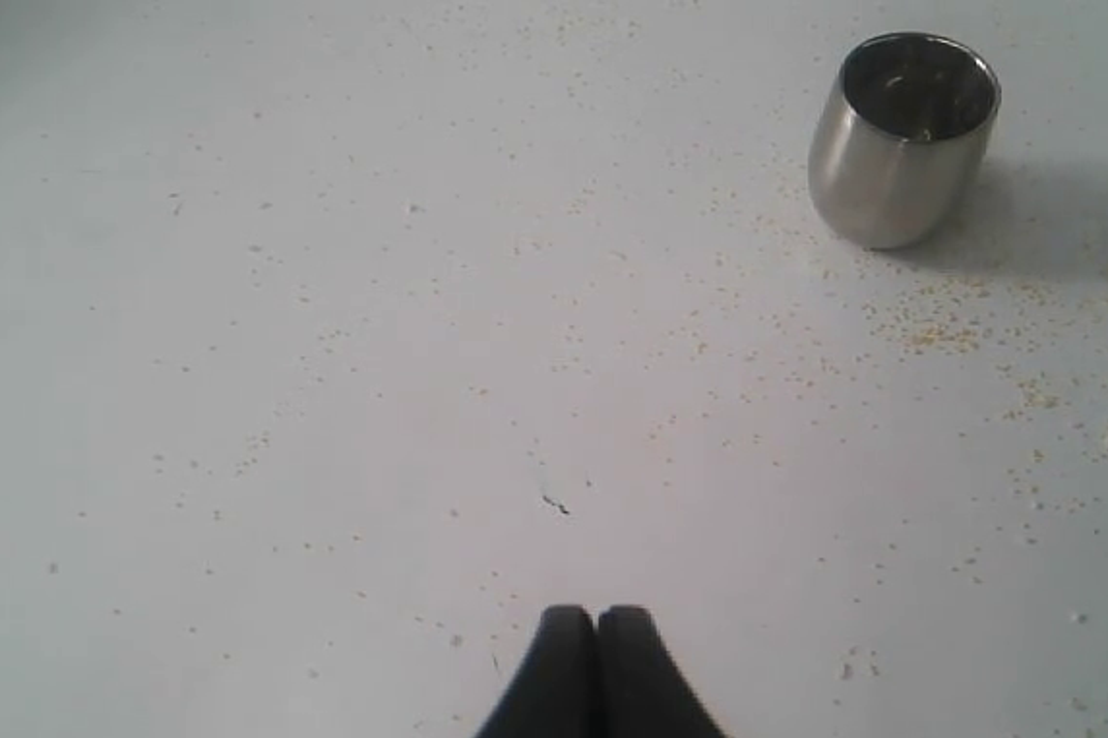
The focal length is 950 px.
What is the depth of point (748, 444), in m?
0.411
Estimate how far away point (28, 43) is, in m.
0.555
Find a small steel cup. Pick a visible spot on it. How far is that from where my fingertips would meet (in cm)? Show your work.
Where the fingertips would meet: at (592, 676), depth ≈ 12.0 cm
Small steel cup: at (890, 86), depth ≈ 43.8 cm
Ahead = object depth − fingertip depth = 43.8 − 12.0 = 31.8 cm
Right of the fingertips ≈ 14.0 cm
Down from the fingertips ≈ -18.5 cm
Total distance = √(ahead² + right² + down²) = √(31.8² + 14.0² + (-18.5)²) = 39.4 cm
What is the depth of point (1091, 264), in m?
0.450
